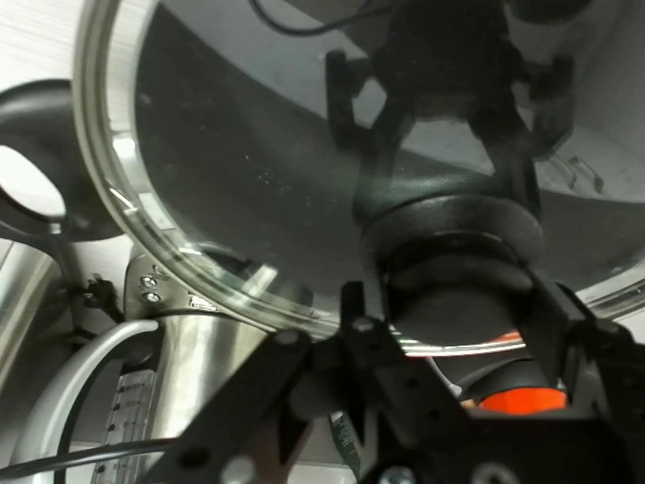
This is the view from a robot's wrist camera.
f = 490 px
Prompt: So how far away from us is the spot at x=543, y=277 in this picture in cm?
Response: 15.2 cm.

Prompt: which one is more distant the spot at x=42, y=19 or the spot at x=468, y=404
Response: The spot at x=468, y=404.

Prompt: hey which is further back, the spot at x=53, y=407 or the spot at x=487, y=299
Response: The spot at x=53, y=407.

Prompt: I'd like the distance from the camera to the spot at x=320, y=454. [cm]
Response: 61.7 cm.

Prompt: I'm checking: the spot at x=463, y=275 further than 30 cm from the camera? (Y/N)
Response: N.

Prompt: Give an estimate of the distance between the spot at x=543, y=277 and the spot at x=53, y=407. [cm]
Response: 33.3 cm.

